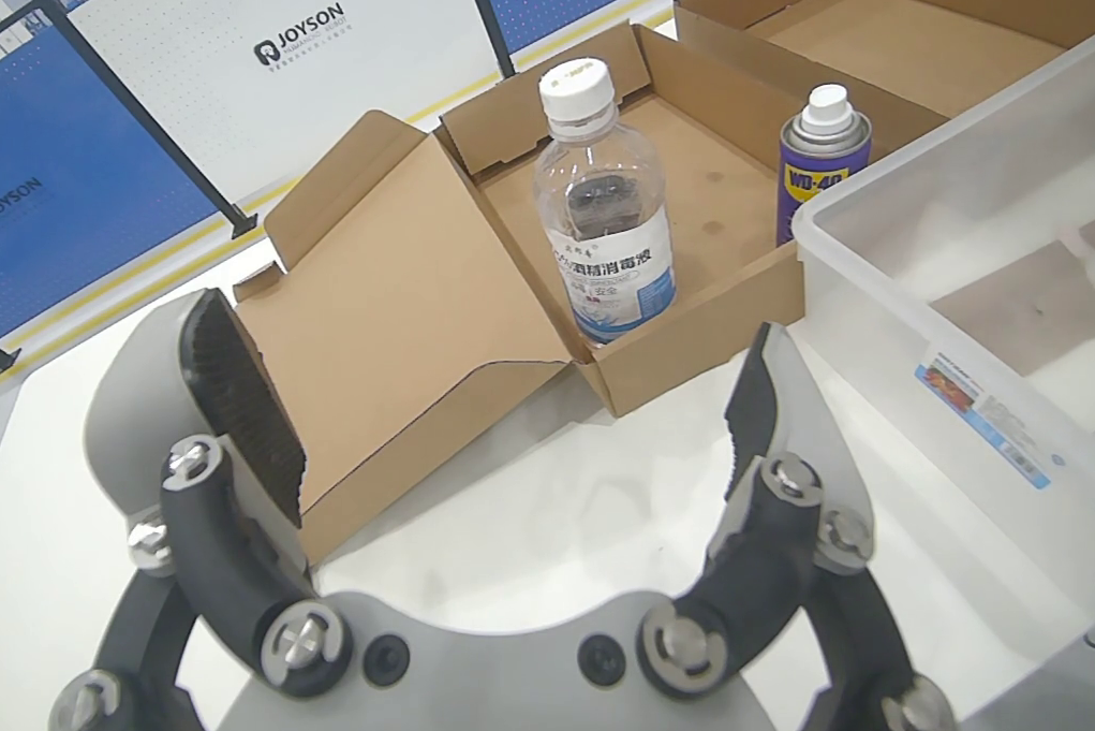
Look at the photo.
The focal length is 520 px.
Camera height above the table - 0.289 metres
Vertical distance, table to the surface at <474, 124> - 0.054 metres
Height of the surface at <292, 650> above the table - 0.231 metres
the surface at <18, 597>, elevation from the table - 0.000 metres
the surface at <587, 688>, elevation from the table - 0.219 metres
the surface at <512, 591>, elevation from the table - 0.000 metres
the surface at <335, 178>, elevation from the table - 0.065 metres
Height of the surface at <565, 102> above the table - 0.179 metres
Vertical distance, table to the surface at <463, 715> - 0.224 metres
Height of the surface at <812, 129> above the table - 0.103 metres
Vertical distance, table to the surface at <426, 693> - 0.224 metres
